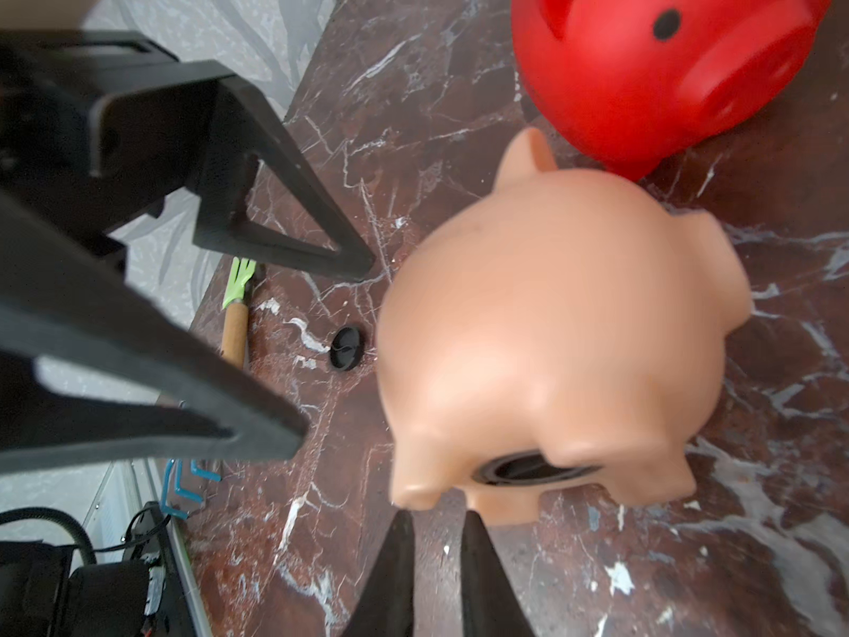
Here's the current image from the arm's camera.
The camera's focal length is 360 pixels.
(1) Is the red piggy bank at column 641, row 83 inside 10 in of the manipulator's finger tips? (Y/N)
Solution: Y
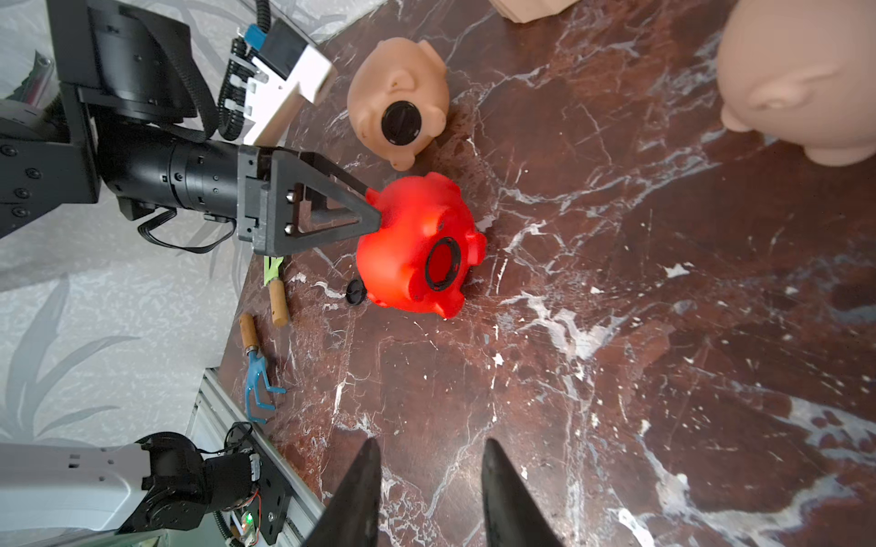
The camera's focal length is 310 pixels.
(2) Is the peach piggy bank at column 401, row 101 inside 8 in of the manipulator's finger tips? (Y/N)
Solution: N
